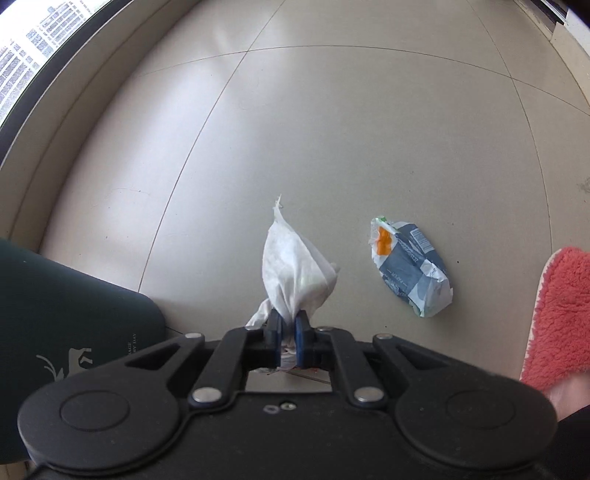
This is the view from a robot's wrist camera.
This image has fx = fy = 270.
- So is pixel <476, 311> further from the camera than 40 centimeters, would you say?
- Nope
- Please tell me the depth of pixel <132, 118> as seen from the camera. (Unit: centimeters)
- Around 54.9 centimeters
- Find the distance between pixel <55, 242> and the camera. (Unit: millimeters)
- Around 496 millimeters
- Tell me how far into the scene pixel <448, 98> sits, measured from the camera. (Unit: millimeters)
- Around 377 millimeters
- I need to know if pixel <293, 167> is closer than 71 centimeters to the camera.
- Yep
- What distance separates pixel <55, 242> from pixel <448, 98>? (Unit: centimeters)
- Around 91.5 centimeters
